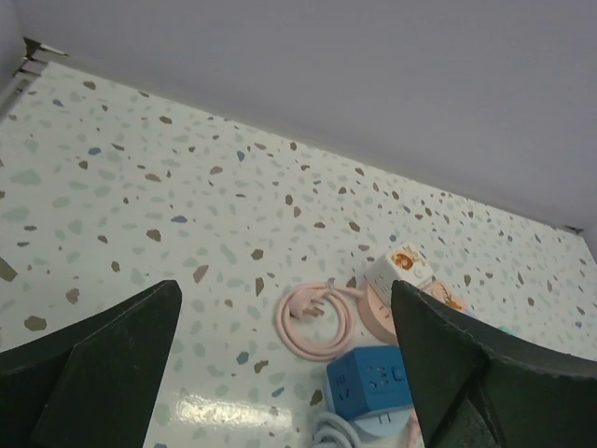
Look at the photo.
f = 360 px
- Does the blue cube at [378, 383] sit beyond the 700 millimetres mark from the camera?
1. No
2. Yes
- 1
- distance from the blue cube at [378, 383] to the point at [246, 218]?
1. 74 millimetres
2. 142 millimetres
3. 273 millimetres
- 3
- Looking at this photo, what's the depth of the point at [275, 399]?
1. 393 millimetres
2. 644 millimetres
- 1
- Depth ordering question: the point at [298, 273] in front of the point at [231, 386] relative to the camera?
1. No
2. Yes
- 1
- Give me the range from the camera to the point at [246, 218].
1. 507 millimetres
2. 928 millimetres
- 1
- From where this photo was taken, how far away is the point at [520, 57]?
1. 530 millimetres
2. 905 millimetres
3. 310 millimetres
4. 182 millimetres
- 1
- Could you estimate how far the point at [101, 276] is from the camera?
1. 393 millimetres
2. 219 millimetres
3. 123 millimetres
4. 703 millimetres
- 1
